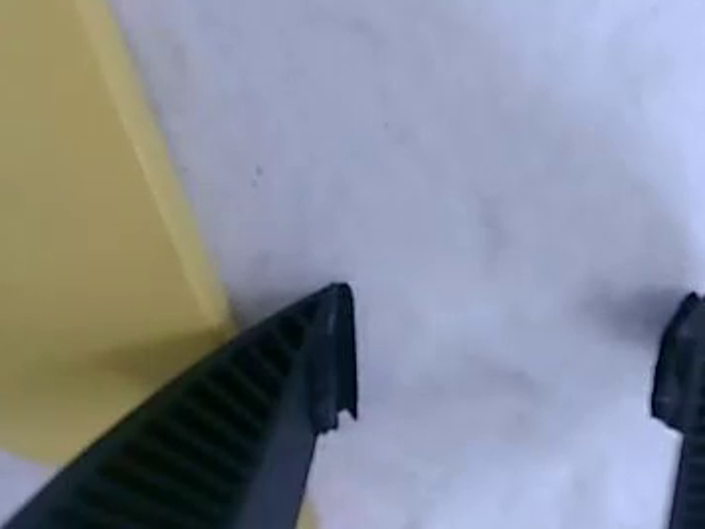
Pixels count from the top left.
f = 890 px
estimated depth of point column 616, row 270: 12.4 centimeters.
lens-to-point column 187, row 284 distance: 12.1 centimeters.
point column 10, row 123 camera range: 11.3 centimeters.
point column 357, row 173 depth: 11.9 centimeters.
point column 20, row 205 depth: 11.7 centimeters.
